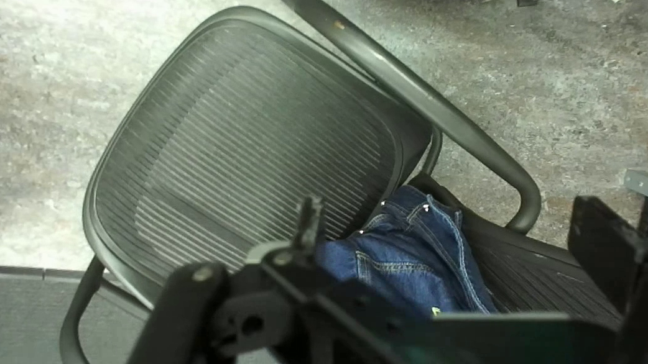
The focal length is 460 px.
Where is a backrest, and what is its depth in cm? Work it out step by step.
Location: (260, 127)
Edge pixels: (149, 299), (334, 56)
Apparent size = sqrt((334 - 149)^2 + (299 - 56)^2) = 305 px
Physical size: about 48.4 cm
Depth = focal length * physical size / apparent size = 460 * 48.4 / 305 = 73.0 cm
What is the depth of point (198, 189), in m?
0.748
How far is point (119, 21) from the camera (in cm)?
105.1
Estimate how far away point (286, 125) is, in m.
0.736
